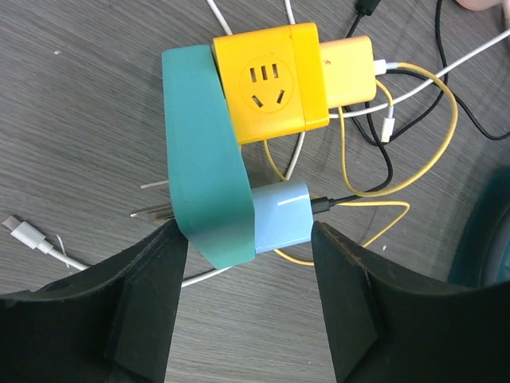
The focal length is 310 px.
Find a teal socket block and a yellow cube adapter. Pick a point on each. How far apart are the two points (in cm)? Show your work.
Teal socket block: pixel (211, 199), depth ~ 12.0 cm
Yellow cube adapter: pixel (275, 71), depth ~ 17.4 cm
Offset across the image ~ 7.5 cm
Depth offset = 17.4 - 12.0 = 5.4 cm
Distance = sqrt(offset across the image**2 + depth offset**2) = sqrt(7.5**2 + 5.4**2) = 9.2 cm
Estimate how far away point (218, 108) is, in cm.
14.7
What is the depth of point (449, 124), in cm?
32.0
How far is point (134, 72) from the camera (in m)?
0.204
